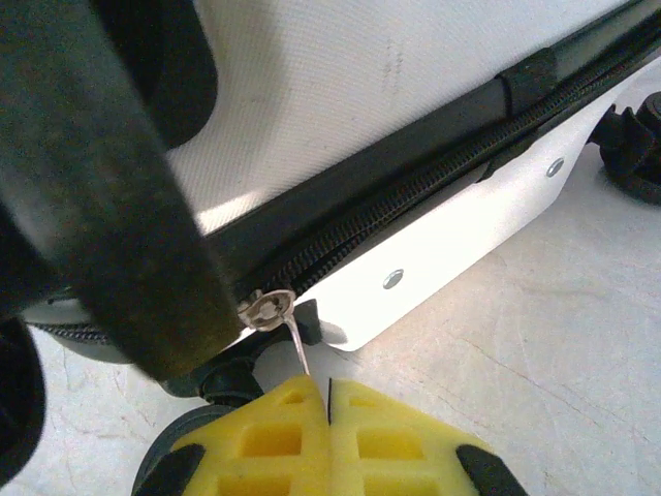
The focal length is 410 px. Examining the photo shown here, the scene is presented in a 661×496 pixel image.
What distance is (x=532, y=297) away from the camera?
20.9 cm

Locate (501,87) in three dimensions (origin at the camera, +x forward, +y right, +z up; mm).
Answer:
(115, 50, 46)

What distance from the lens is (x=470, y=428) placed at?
0.176 metres

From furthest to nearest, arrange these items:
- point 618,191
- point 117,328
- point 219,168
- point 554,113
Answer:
point 618,191 → point 554,113 → point 219,168 → point 117,328

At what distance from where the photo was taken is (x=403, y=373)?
19.4cm

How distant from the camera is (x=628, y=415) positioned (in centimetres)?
17.1

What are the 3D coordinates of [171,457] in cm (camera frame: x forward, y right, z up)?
(6.2, -2.4, -3.2)

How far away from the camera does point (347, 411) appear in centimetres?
7.5

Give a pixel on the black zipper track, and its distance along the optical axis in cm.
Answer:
(444,171), 11.5 cm

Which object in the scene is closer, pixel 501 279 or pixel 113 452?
pixel 113 452

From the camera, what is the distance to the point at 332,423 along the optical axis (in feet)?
0.232

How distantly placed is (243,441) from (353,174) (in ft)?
0.211

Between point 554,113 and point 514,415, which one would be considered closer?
point 554,113

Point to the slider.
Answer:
(265, 308)

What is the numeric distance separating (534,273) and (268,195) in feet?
0.589

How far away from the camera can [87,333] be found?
96 millimetres

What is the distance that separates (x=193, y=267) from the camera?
61 mm

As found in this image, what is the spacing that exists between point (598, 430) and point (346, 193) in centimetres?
15.7

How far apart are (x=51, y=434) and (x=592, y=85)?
0.901 feet
